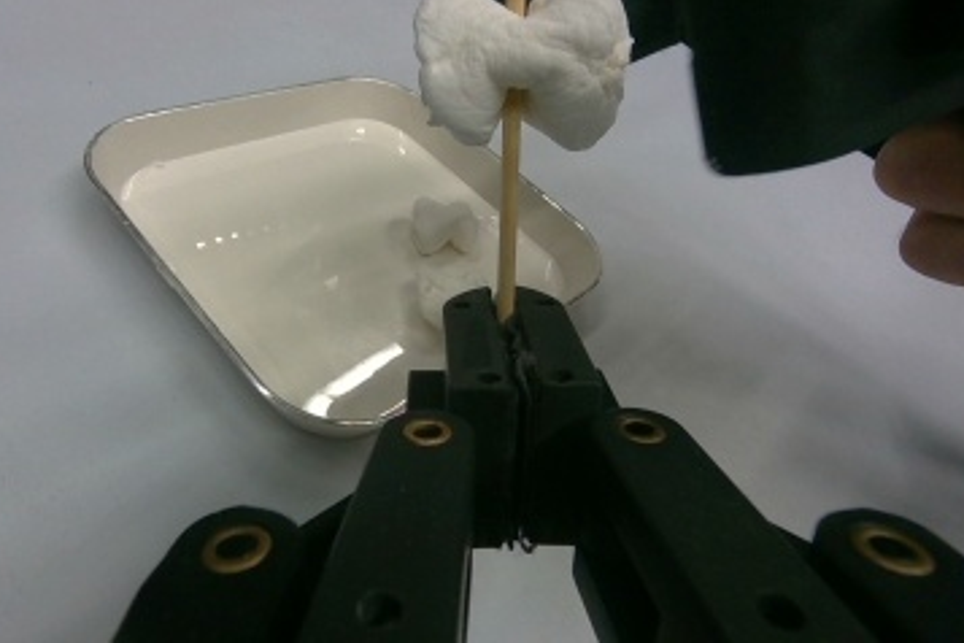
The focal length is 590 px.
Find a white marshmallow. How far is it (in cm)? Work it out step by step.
Pixel: (552, 52)
Edges: (419, 72), (622, 72)
Span in pixels = 622 - 419 = 203 px
Physical span ≈ 3.8 cm
Depth = focal length * physical span / span in pixels = 590 * 3.8 / 203 = 11.0 cm
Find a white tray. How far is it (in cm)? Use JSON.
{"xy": [263, 185], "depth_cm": 23.0}
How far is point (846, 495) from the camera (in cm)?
21.3
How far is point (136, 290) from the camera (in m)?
0.184
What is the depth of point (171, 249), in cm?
19.7
